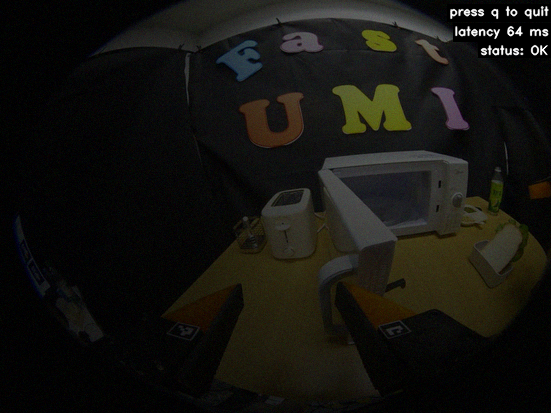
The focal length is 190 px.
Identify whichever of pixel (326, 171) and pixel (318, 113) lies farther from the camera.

pixel (318, 113)

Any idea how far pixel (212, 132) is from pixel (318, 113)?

approximately 490 millimeters

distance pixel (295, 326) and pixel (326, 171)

approximately 355 millimeters

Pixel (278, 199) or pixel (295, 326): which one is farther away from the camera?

pixel (278, 199)

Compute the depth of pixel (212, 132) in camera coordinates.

approximately 767 millimeters

